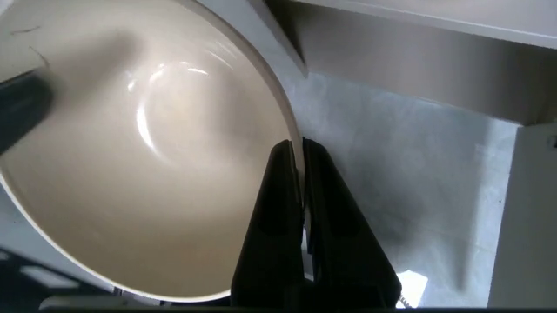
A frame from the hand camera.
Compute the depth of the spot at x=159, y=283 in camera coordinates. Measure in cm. From the viewpoint of this photo, the spot at x=159, y=283 is 15.2 cm away.
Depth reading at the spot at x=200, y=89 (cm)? The spot at x=200, y=89 sits 15.8 cm from the camera.
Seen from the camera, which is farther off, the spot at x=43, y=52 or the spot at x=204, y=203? Comparing the spot at x=43, y=52 with the spot at x=204, y=203, the object at greater depth is the spot at x=204, y=203.
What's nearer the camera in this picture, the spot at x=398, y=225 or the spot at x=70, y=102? Comparing how far the spot at x=398, y=225 and the spot at x=70, y=102 are from the camera, the nearer is the spot at x=70, y=102.
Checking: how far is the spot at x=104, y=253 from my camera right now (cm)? The spot at x=104, y=253 sits 15.7 cm from the camera.
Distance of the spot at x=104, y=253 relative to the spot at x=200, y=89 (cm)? The spot at x=104, y=253 lies at a distance from the spot at x=200, y=89 of about 10.5 cm.
